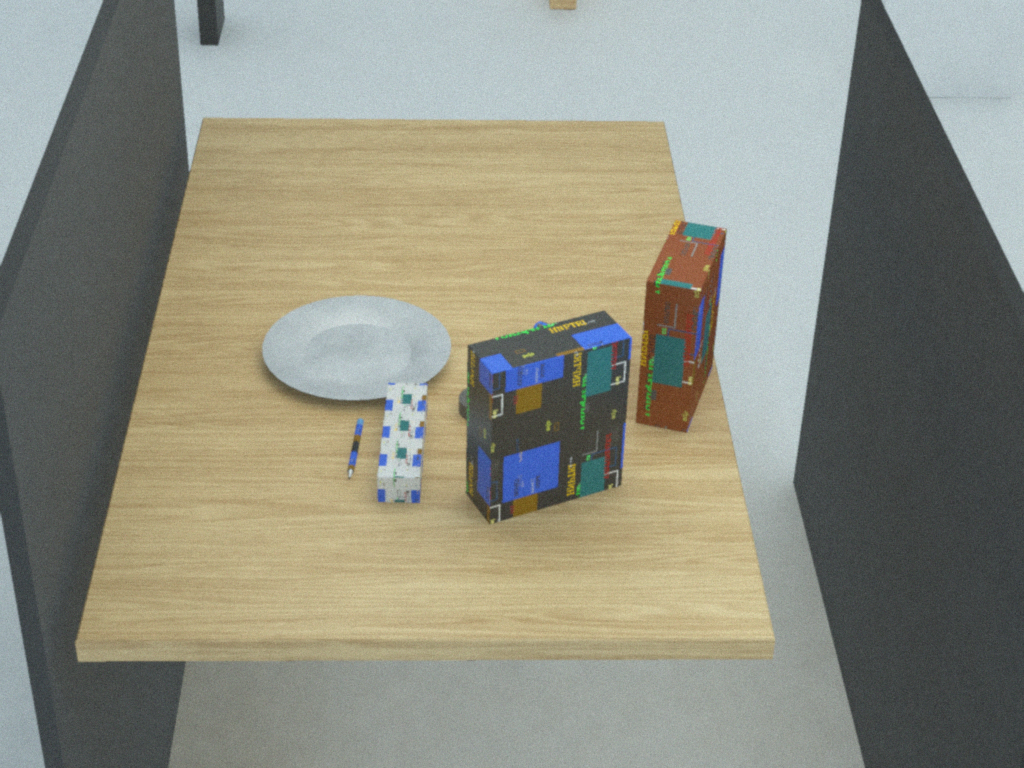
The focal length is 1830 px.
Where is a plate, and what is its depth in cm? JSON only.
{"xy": [355, 347], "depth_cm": 227.7}
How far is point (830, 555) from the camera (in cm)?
293.1
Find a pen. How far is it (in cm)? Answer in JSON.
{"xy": [355, 447], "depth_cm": 210.0}
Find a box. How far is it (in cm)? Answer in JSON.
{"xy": [402, 443], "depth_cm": 206.1}
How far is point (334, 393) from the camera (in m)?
2.18
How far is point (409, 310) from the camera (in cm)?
233.2
